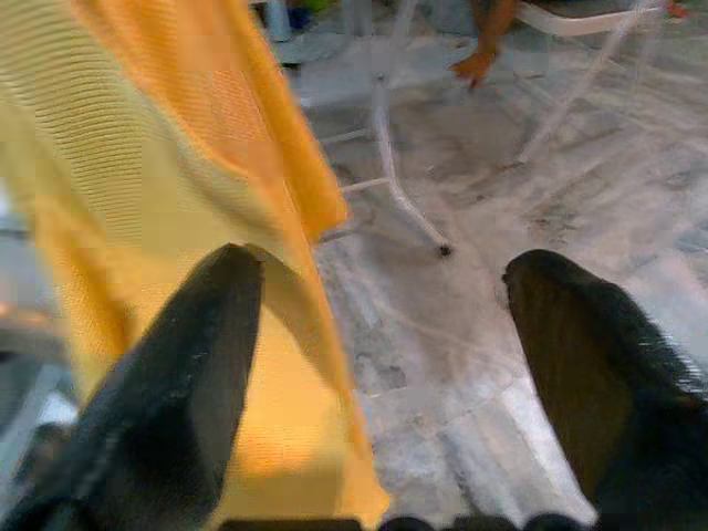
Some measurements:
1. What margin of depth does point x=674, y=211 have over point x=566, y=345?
112.5 cm
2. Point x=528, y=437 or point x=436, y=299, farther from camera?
point x=436, y=299
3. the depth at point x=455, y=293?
106.9 cm
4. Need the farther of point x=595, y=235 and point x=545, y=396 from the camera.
point x=595, y=235
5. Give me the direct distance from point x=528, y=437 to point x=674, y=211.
78.4 cm
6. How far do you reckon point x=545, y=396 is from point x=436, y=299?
99.5 cm
